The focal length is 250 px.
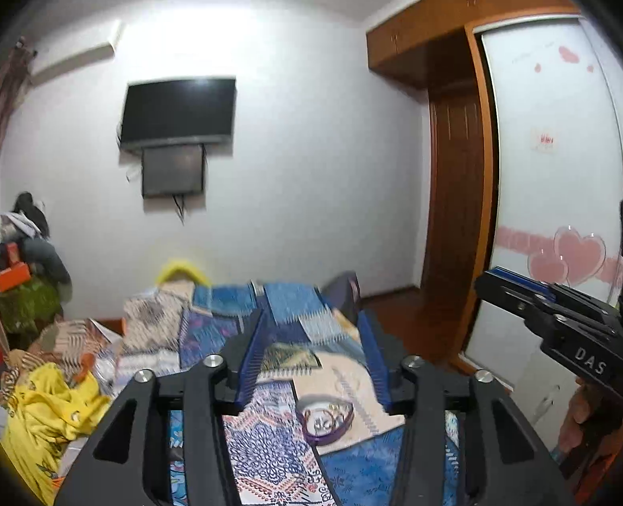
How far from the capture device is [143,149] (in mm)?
1084

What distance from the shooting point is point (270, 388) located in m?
0.43

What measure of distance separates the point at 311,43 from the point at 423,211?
1.77 metres

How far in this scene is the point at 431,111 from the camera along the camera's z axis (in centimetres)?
180.5

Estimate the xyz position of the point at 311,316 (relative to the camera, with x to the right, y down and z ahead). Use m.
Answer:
(-0.001, 0.227, 0.854)

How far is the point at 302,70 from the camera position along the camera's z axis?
4.552ft

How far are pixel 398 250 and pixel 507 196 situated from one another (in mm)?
1293

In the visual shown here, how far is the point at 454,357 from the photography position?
1.17 m

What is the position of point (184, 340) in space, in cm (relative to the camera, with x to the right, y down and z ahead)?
(-36.0, 24.6, 59.6)

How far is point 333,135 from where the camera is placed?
1.61 metres

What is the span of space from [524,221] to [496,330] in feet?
1.85

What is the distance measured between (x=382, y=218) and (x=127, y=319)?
186.7 cm

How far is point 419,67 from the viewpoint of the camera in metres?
1.35

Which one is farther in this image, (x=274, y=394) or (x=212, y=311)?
(x=212, y=311)

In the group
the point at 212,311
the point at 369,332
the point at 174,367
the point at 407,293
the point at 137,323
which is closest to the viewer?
the point at 369,332

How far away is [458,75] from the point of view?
1.29 metres

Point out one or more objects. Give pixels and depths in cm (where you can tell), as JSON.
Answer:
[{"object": "purple heart-shaped jewelry box", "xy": [326, 424], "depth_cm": 32.9}, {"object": "patchwork quilt", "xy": [274, 462]}]
